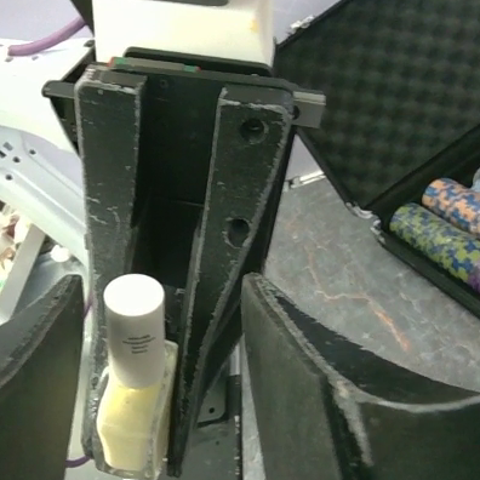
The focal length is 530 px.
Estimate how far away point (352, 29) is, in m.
0.556
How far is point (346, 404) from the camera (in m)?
0.062
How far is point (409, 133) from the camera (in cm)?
57.1
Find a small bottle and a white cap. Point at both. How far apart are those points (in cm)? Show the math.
Small bottle: at (138, 378), depth ≈ 14.6 cm
White cap: at (135, 293), depth ≈ 13.7 cm
Difference across the image ≈ 2.5 cm
Depth difference = 14.6 - 13.7 = 0.9 cm
Total distance = sqrt(difference across the image^2 + depth difference^2) = sqrt(2.5^2 + 0.9^2) = 2.7 cm
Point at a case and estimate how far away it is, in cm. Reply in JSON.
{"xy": [438, 57], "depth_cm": 56.5}
